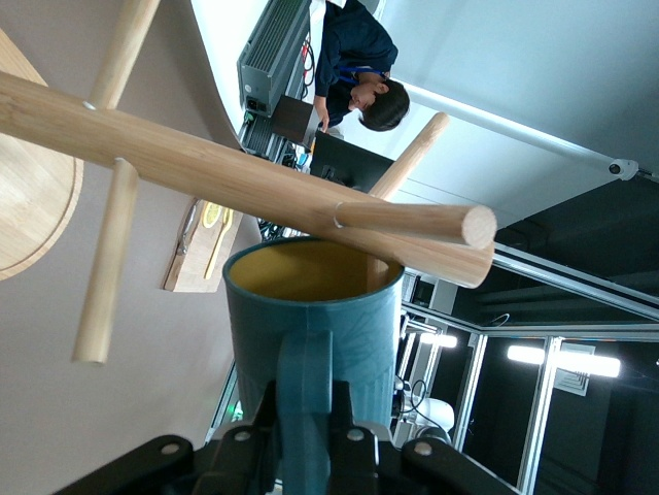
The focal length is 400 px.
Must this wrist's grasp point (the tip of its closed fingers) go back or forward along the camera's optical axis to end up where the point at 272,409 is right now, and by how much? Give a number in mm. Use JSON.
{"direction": "back", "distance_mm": 28}

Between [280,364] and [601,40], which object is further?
[601,40]

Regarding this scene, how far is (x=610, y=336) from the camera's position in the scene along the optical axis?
1235mm

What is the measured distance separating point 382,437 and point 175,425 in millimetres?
1121

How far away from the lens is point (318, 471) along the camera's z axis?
0.434 ft

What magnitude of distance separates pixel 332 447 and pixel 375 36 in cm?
182.5

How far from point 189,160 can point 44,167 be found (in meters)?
0.21

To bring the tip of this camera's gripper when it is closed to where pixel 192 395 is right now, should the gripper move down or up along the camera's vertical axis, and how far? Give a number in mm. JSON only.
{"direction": "down", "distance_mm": 359}

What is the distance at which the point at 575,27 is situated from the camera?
2411 mm

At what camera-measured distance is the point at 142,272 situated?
0.55 m

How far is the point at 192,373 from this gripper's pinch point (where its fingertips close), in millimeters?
1018

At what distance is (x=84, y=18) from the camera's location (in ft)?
0.98

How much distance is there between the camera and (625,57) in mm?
2512

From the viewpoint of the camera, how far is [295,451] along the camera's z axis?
130 mm

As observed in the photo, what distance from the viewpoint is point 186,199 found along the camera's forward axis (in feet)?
2.07

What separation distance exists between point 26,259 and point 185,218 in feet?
1.15

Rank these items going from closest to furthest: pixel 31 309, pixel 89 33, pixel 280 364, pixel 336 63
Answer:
1. pixel 280 364
2. pixel 89 33
3. pixel 31 309
4. pixel 336 63

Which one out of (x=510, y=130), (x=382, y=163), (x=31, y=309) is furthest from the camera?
(x=510, y=130)

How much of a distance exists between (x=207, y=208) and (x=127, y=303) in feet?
0.72

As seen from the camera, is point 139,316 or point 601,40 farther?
point 601,40

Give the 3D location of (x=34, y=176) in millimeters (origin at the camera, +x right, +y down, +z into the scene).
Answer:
(-219, -55, 290)

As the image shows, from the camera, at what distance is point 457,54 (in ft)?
9.21

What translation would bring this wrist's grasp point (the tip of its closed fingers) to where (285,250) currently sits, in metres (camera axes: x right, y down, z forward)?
(-0.013, -0.063, 0.036)

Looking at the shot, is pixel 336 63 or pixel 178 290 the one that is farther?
pixel 336 63

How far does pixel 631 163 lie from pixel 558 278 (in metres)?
2.74

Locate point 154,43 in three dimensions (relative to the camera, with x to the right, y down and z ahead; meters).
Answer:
(-0.183, -0.214, 0.406)

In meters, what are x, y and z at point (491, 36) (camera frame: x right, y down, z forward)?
(1.049, -1.420, 2.611)
